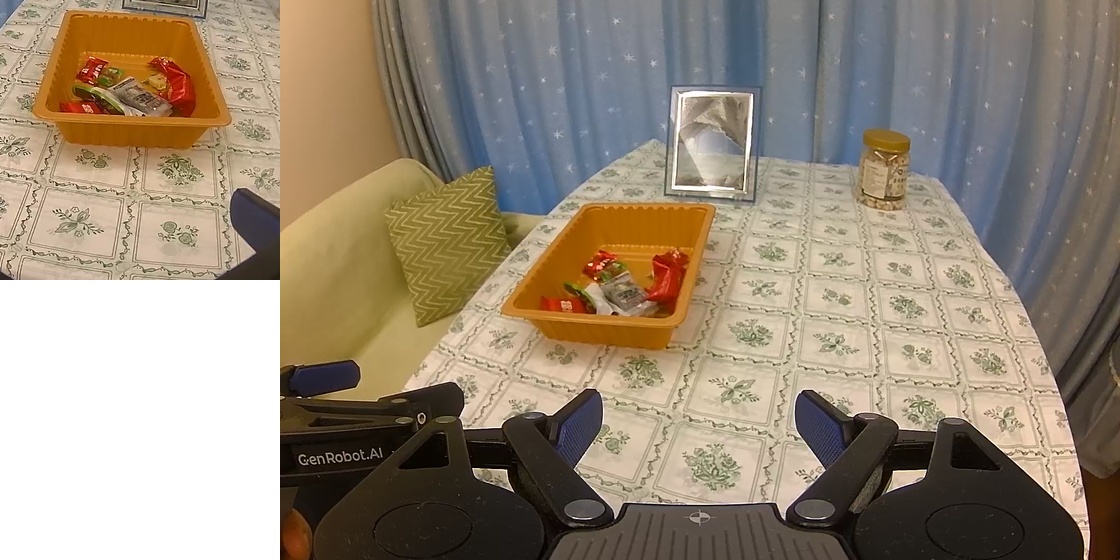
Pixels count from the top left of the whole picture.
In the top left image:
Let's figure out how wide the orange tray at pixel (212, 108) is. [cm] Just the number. 21.5
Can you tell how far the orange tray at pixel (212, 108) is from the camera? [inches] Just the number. 15.9
